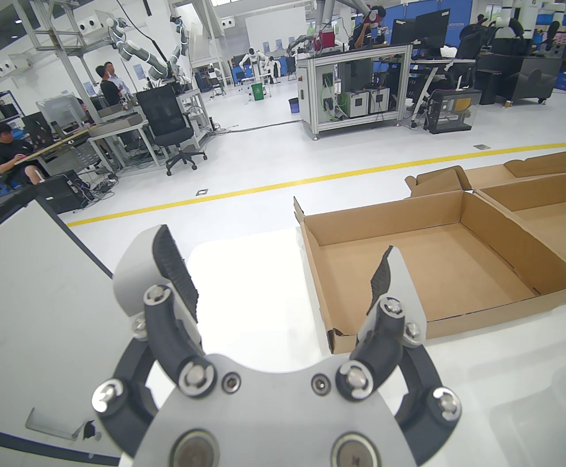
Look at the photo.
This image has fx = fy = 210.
**Which is further into the scene, the point at (377, 192) or the point at (135, 173)? Reply in plain English.**
Of the point at (377, 192) and the point at (135, 173), the camera is farther from the point at (135, 173).

**Depth estimate for the point at (432, 75), please. Reply in plain English.**
The image puts the point at (432, 75) at a depth of 2.40 meters.

**what depth is the point at (203, 158) at
Reply in plain English.**
The point at (203, 158) is at a depth of 3.18 meters.

**From the point at (377, 192), how far is the point at (398, 143)? Reply in plain English.**
The straight-line distance between the point at (377, 192) and the point at (398, 143) is 1.15 meters.

